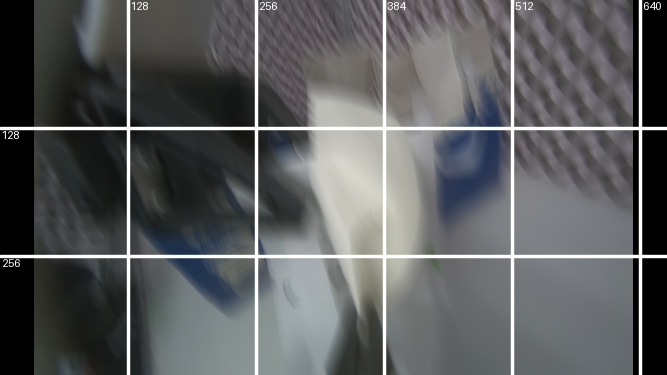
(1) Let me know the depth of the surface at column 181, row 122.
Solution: 3.3 inches
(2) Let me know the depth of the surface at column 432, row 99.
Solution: 11.6 inches
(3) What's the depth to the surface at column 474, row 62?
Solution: 12.0 inches
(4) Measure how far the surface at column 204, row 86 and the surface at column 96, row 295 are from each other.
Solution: 17.7 inches
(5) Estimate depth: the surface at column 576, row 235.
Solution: 13.9 inches
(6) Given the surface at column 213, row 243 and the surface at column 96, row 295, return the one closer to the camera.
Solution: the surface at column 213, row 243
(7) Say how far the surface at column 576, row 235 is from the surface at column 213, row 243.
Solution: 22.2 inches
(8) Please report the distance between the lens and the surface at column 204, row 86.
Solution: 4.4 inches
